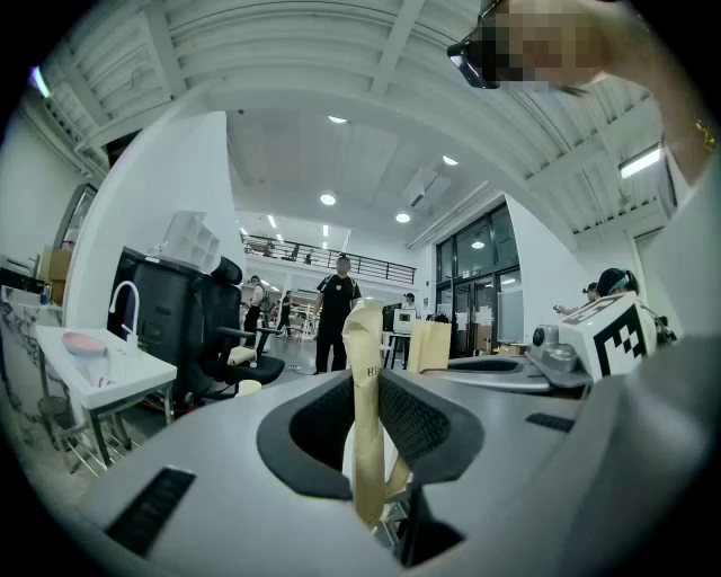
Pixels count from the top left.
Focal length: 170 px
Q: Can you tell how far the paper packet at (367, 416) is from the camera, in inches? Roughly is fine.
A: 4 in or so.
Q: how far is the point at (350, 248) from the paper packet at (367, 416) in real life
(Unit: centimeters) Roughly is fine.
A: Just about 745 cm.
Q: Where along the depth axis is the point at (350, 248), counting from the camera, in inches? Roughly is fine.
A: Its depth is about 288 in.
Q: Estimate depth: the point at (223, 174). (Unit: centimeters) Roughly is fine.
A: Somewhere near 231 cm.
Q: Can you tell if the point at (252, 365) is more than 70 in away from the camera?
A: no
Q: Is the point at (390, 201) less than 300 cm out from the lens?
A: no
